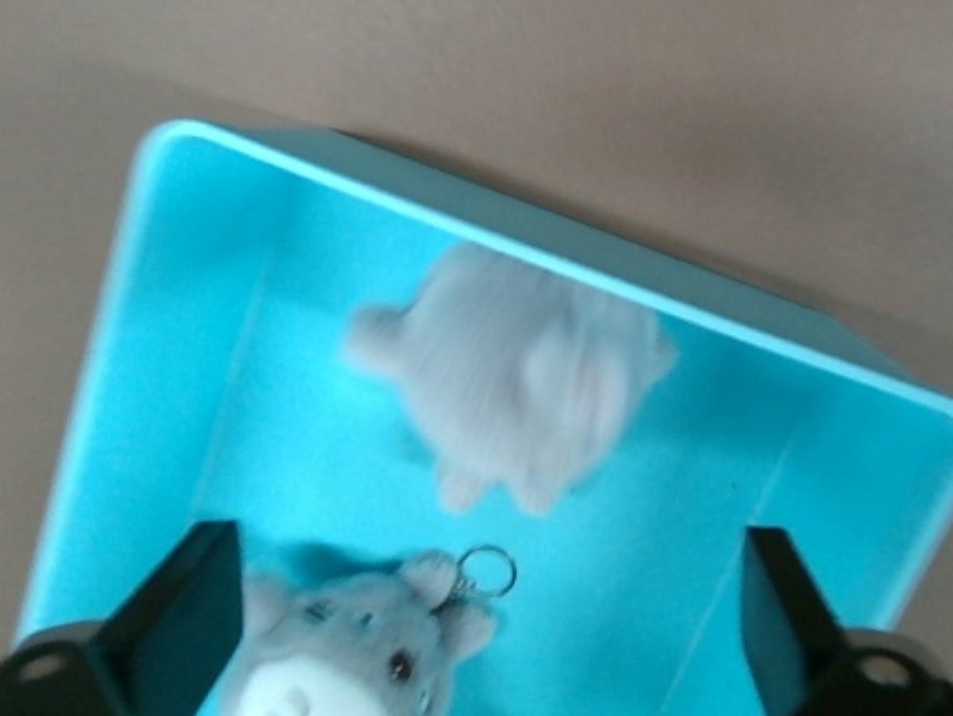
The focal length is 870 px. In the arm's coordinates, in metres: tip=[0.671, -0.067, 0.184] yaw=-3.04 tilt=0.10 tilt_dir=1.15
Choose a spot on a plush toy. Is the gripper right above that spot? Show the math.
Plush toy: pixel (522, 368)
Where the gripper would land: (531, 386)
Offset right in the image: about -0.002 m
Offset up in the image: about 0.006 m
Image right, in the arm's axes = (cos(yaw), sin(yaw)) = (cos(-3.04), sin(-3.04)) = (-0.995, -0.101)
Image up, in the arm's axes = (-sin(yaw), cos(yaw)) = (0.101, -0.995)
Move = offset right * image right + offset up * image up = -0.002 * (-0.995, -0.101) + 0.006 * (0.101, -0.995) = (0.003, -0.006) m
Target = tip + move = (0.671, -0.067) + (0.003, -0.006) = (0.674, -0.073) m
Distance to move = sqrt(0.003^2 + (-0.006)^2) = 0.007 m
Lined up (within 0.02 m)? 0.007 < 0.02, so yes
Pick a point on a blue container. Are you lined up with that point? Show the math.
Blue container: pixel (222, 408)
Where the gripper would land: (531, 386)
Offset right in the image: about -0.133 m
Offset up in the image: about -0.034 m
Image right, in the arm's axes = (cos(yaw), sin(yaw)) = (cos(-3.04), sin(-3.04)) = (-0.995, -0.101)
Image up, in the arm's axes = (-sin(yaw), cos(yaw)) = (0.101, -0.995)
Move = offset right * image right + offset up * image up = -0.133 * (-0.995, -0.101) + (-0.034) * (0.101, -0.995) = (0.129, 0.047) m
Target = tip + move = (0.671, -0.067) + (0.129, 0.047) = (0.800, -0.020) m
Distance to move = sqrt(0.129^2 + 0.047^2) = 0.137 m
Lined up (within 0.02 m)? 0.137 >= 0.02, so no
